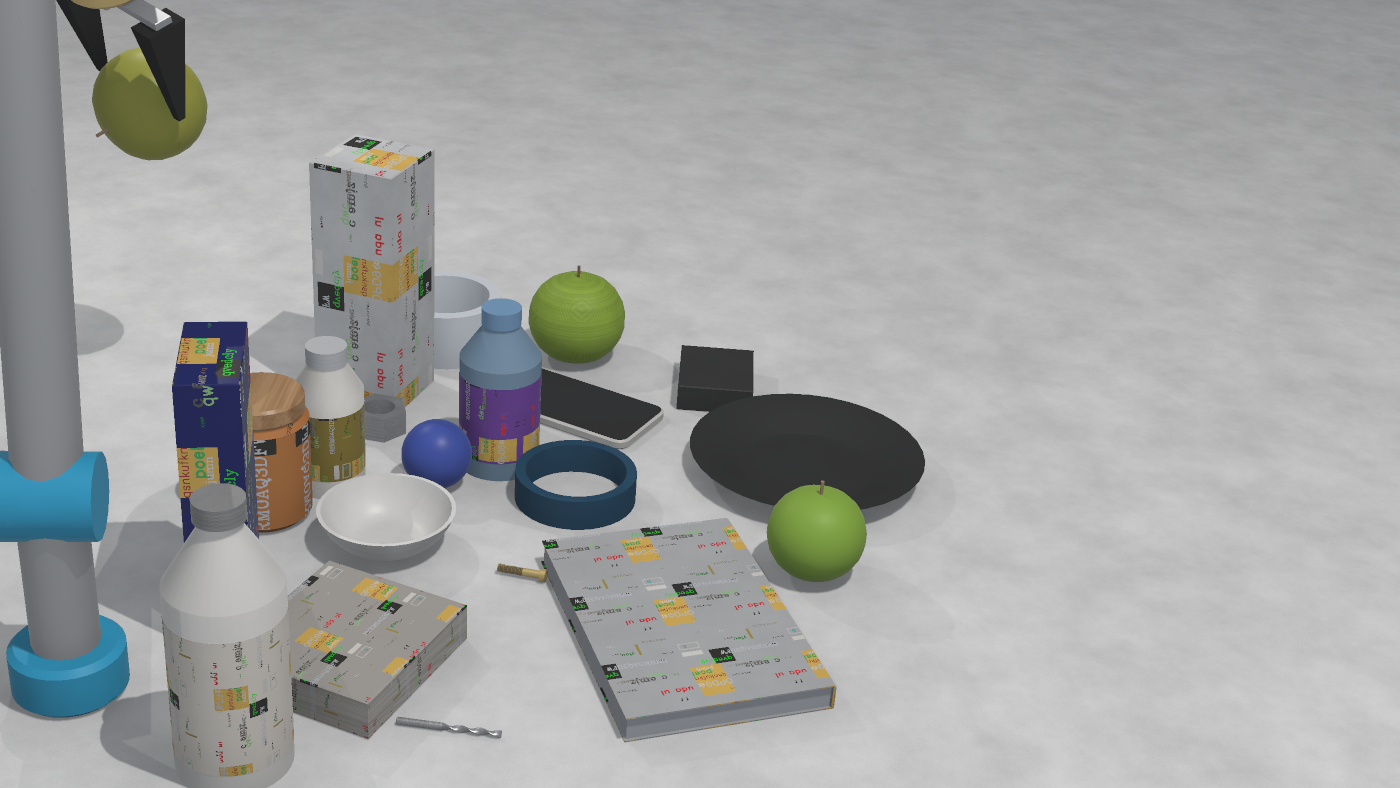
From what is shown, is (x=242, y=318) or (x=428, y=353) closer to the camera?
(x=428, y=353)

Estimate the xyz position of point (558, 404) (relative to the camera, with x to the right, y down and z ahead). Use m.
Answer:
(-0.116, 0.009, 1.464)

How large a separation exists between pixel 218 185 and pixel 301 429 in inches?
26.30

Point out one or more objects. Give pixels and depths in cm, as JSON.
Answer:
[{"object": "bolt", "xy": [524, 572], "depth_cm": 124.9}, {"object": "plate", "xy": [806, 449], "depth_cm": 143.5}]

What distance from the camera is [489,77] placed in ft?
7.250

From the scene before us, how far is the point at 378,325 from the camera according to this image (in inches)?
55.37

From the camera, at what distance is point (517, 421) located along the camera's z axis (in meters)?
1.347

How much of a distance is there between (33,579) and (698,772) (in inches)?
16.17

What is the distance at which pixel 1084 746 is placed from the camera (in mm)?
1133

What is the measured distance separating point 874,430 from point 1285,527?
0.327 meters

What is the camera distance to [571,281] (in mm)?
1516

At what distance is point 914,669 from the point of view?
3.910 ft

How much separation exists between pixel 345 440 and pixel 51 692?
12.02 inches

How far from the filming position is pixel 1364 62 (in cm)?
254.0

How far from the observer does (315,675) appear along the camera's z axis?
1096 mm

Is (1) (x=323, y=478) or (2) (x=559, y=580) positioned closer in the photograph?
(2) (x=559, y=580)

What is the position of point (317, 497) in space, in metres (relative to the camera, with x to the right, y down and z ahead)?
(-0.283, 0.077, 1.326)

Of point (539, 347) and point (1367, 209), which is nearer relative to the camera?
point (539, 347)
